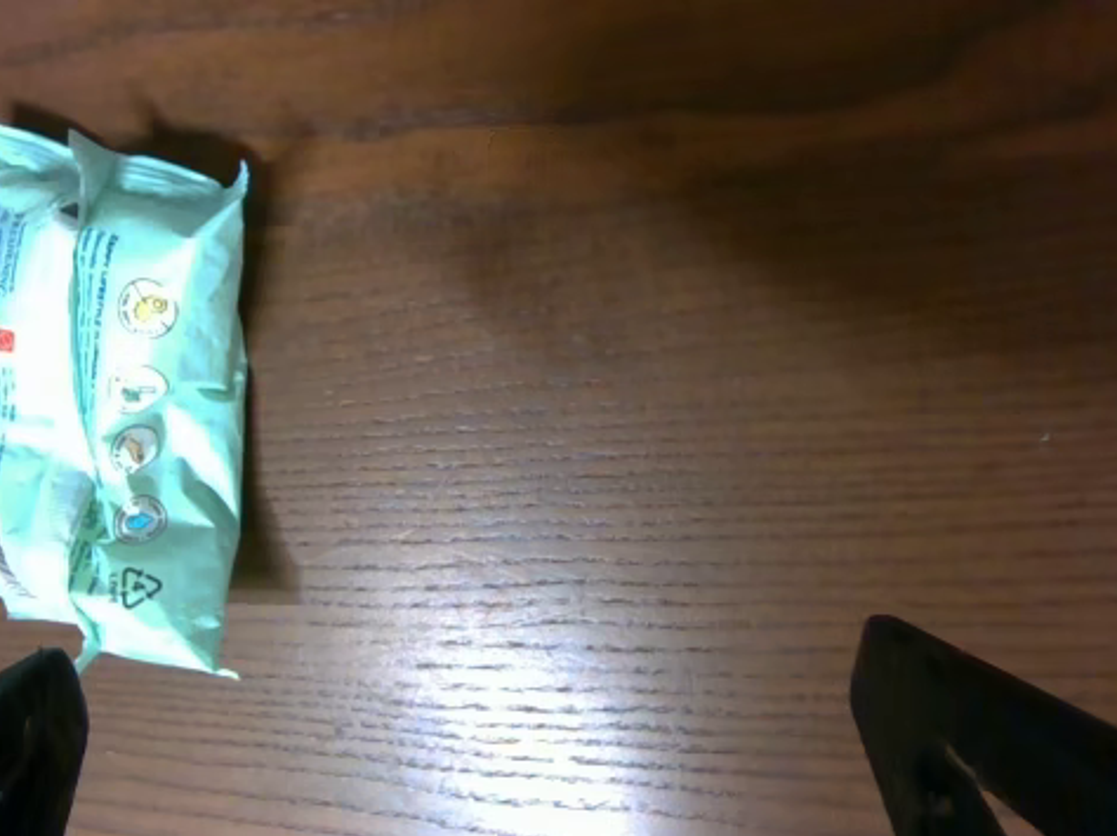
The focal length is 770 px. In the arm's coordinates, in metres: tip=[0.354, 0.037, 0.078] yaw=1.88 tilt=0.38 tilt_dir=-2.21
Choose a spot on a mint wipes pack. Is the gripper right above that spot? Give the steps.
Mint wipes pack: at (107, 377)
Going straight down, the gripper lands at: (534, 523)
Offset right in the image ≈ -0.092 m
Offset up in the image ≈ 0.035 m
Image right, in the arm's axes = (cos(yaw), sin(yaw)) = (cos(1.88), sin(1.88)) = (-0.304, 0.953)
Image up, in the arm's axes = (-sin(yaw), cos(yaw)) = (-0.953, -0.304)
Move = offset right · image right + offset up · image up = -0.092 · (-0.304, 0.953) + 0.035 · (-0.953, -0.304) = (-0.005, -0.098) m
Goal = tip + move = (0.354, 0.037) + (-0.005, -0.098) = (0.349, -0.061) m
Length of the move = √((-0.005)² + (-0.098)²) = 0.098 m
Lined up (within 0.02 m)? 0.098 ≥ 0.02, so no
